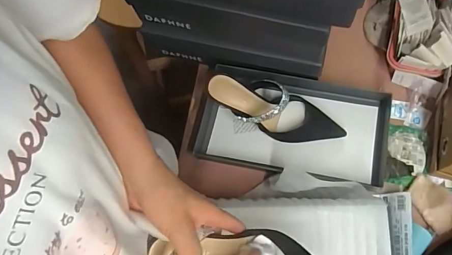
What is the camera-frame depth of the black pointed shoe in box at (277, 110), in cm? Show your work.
Opposite edges: (209, 96), (344, 129)
Actual span across the line of sight ≈ 22.7 cm
Span in pixels = √((344 - 209)² + (129 - 96)²) = 139 px
Focal length ≈ 380 px
Depth = focal length · actual span / span in pixels = 380 · 22.7 / 139 = 62.1 cm
